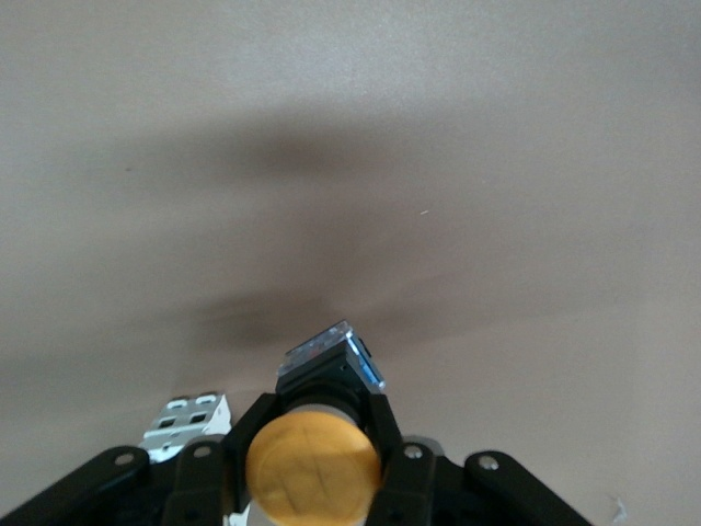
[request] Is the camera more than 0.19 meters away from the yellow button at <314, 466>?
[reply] no
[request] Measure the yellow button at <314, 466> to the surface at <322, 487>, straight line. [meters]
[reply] approx 0.006 meters
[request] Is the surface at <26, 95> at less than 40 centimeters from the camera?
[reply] yes
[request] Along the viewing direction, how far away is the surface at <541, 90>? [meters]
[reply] That's 0.201 meters.
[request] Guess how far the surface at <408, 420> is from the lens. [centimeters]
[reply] Its depth is about 26.0 centimeters.
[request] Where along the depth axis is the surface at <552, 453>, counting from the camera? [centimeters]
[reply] Its depth is about 27.5 centimeters.
